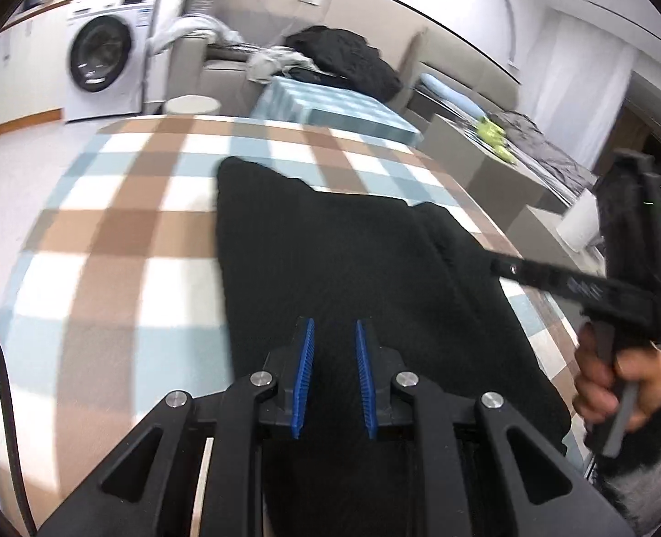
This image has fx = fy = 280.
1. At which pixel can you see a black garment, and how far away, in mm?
x=343, y=257, 238 mm
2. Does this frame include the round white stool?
yes
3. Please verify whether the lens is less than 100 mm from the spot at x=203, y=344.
no
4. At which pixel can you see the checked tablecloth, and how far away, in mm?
x=115, y=220, 210 mm
